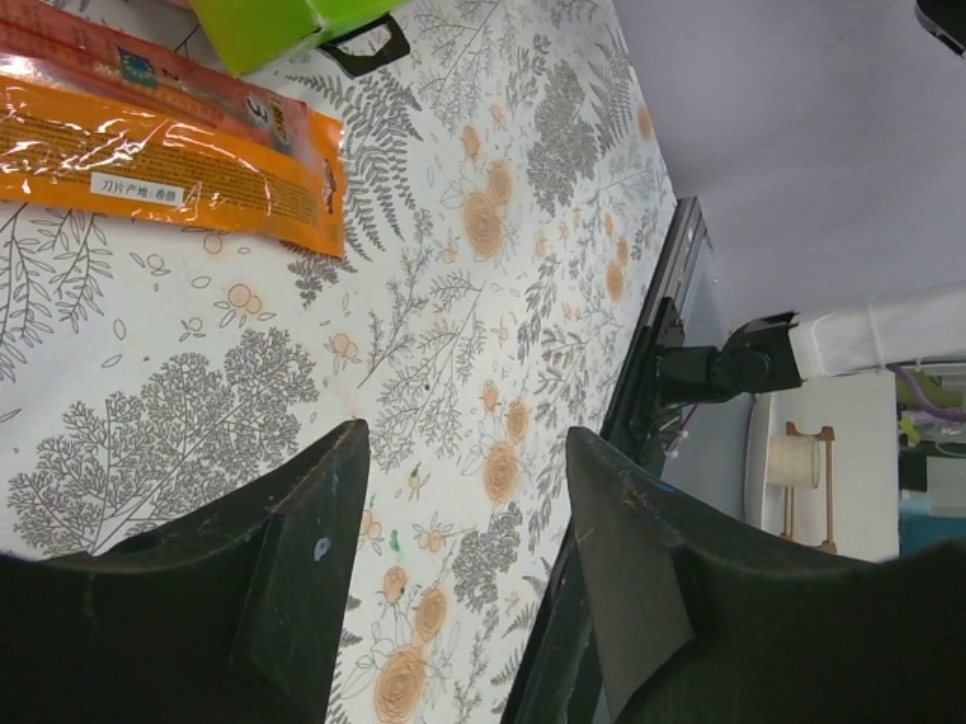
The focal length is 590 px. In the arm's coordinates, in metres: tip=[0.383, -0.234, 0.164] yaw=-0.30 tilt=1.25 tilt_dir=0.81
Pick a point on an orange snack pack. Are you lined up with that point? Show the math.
Orange snack pack: at (118, 127)
Where the gripper would land if lowered straight down: (181, 440)
Offset right in the picture: about -0.043 m
Offset up in the picture: about 0.106 m
Picture right, in the arm's axes = (cos(yaw), sin(yaw)) = (cos(-0.30), sin(-0.30)) = (0.955, -0.296)
Picture up, in the arm's axes = (-sin(yaw), cos(yaw)) = (0.296, 0.955)
Move = offset right * picture right + offset up * picture up = -0.043 * (0.955, -0.296) + 0.106 * (0.296, 0.955) = (-0.010, 0.114) m
Goal = tip + move = (0.383, -0.234) + (-0.010, 0.114) = (0.373, -0.120) m
Distance to move = sqrt((-0.010)^2 + 0.114^2) = 0.114 m
Lined up (within 0.02 m)? 0.114 >= 0.02, so no
